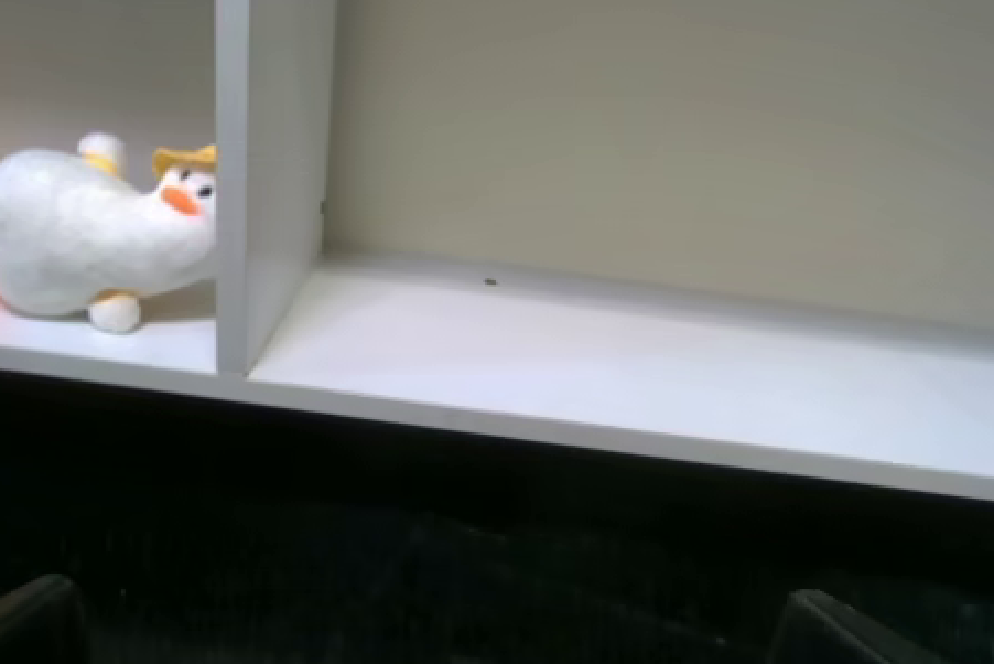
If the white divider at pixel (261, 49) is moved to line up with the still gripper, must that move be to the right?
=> yep
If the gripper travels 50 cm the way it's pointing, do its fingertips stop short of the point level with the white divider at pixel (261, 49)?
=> nope
